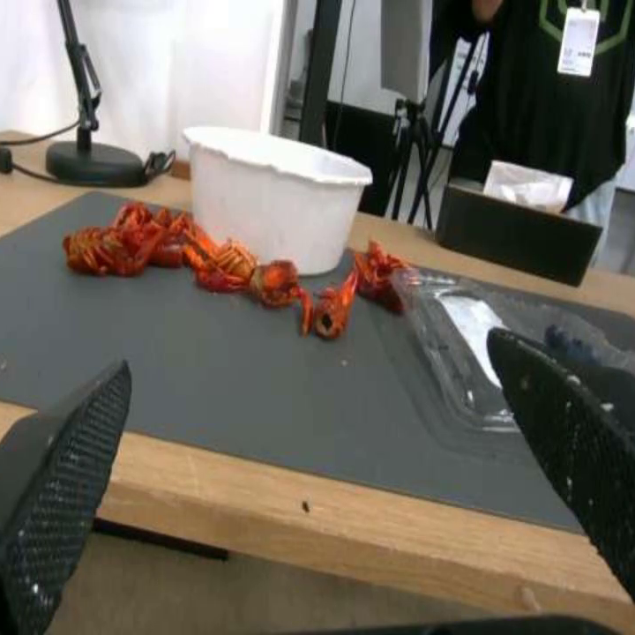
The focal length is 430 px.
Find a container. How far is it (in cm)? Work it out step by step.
Location: (275, 195)
Endpoints: (191, 175), (351, 223)
Apparent size = √((351 − 191)² + (223 − 175)²) = 167 px
Physical size ≈ 18.5 cm
Distance from the camera = focal length × physical size ÷ apparent size = 430 × 18.5 ÷ 167 = 47.6 cm
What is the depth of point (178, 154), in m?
0.801
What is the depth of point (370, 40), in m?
2.619
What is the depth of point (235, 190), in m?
0.446
